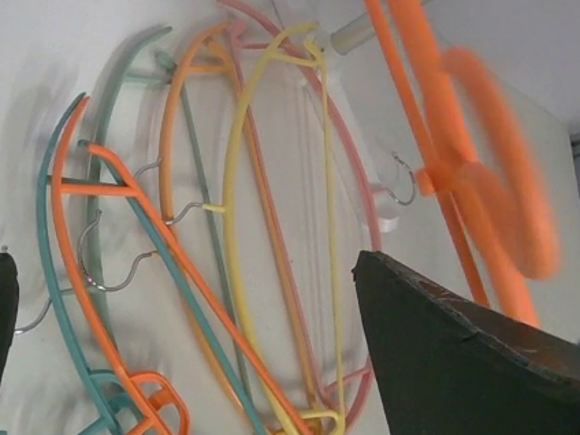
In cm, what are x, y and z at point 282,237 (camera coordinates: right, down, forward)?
(-0.9, 1.7, 52.8)

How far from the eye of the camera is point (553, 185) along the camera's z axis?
94.6 centimetres

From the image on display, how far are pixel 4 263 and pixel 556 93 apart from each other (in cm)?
94.7

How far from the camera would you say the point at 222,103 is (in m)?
0.522

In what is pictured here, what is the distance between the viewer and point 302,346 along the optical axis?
51.2cm

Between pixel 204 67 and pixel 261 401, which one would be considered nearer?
pixel 261 401

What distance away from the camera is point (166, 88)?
484mm

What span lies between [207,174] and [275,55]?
5.55 inches

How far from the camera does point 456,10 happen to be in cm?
77.6

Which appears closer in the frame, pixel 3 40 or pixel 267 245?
pixel 3 40

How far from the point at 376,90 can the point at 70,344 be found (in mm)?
457

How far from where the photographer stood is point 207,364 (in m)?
0.444

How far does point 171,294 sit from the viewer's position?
437 millimetres

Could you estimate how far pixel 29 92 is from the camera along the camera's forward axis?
0.398 metres

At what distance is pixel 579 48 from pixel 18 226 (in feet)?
2.518

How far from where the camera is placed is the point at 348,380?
533 mm

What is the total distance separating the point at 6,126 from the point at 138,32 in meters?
0.154

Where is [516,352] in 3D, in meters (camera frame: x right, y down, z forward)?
(0.031, 0.019, 0.089)

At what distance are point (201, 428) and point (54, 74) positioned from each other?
284 millimetres

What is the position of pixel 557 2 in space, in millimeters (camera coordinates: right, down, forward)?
(320, -263, 763)

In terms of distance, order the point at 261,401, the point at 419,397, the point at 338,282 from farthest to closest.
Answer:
the point at 338,282, the point at 261,401, the point at 419,397

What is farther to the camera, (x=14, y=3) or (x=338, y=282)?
(x=338, y=282)

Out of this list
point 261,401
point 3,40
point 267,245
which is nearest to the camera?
point 3,40
